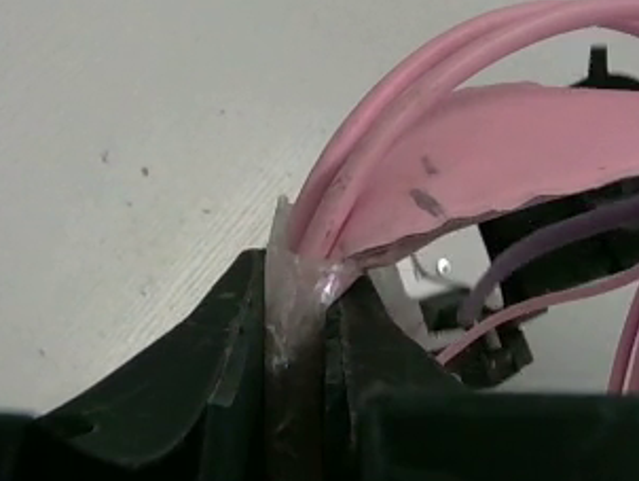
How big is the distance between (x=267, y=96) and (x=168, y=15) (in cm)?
8.8

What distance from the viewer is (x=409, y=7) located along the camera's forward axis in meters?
0.637

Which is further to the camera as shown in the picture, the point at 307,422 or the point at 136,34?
the point at 136,34

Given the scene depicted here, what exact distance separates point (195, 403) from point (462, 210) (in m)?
0.062

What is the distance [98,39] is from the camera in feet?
1.765

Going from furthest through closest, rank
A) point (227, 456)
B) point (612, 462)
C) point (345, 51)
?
point (345, 51) → point (227, 456) → point (612, 462)

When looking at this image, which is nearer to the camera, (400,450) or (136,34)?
(400,450)

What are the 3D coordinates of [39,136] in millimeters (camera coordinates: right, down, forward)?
(-174, -65, 506)

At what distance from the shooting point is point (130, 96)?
53.5 cm

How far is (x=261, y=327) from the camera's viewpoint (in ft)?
0.385

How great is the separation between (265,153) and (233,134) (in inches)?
0.99

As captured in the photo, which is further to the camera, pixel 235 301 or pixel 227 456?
pixel 235 301

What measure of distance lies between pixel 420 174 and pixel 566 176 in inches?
1.00

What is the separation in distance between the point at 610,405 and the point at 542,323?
1.924ft

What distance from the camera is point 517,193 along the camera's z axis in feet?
0.437

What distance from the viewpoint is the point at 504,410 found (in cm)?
3.3

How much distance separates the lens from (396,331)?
104 mm

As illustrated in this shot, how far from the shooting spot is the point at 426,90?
14.1 centimetres

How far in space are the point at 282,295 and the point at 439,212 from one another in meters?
0.029

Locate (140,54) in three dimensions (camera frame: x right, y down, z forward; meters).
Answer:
(-0.121, -0.126, 0.546)

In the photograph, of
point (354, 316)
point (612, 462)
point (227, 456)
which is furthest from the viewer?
point (354, 316)

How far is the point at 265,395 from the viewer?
115 millimetres

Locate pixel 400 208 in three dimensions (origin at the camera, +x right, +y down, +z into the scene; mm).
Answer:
(13, -5, 130)
